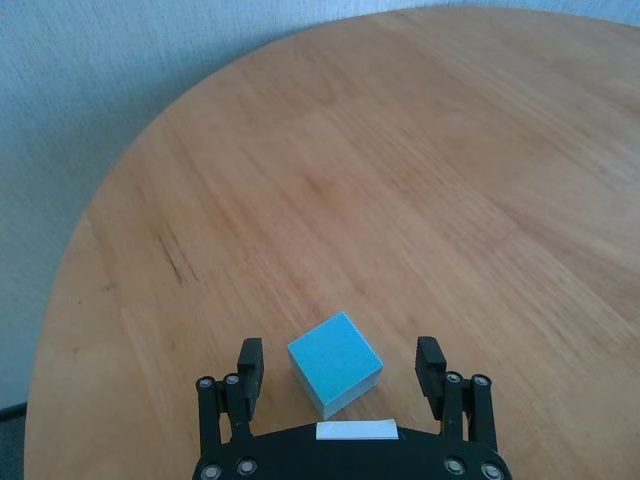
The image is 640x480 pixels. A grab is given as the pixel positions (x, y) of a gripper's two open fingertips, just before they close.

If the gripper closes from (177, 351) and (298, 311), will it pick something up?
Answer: No

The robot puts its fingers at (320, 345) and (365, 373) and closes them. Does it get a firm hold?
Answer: No

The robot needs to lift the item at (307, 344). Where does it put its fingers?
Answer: [[285, 405], [377, 342]]

